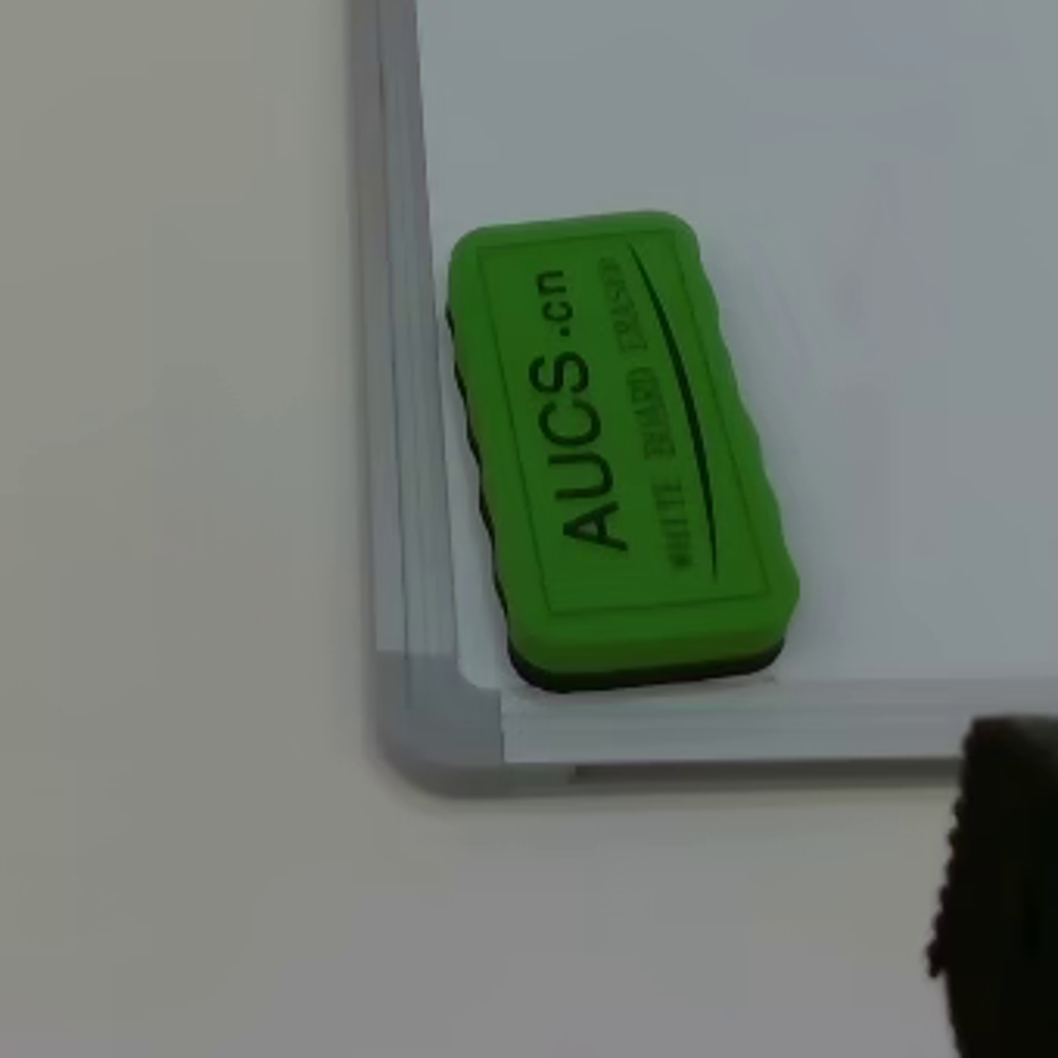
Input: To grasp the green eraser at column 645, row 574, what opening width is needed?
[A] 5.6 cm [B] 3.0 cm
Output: A
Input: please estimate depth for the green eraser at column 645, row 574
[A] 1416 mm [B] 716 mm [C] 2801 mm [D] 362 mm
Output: D
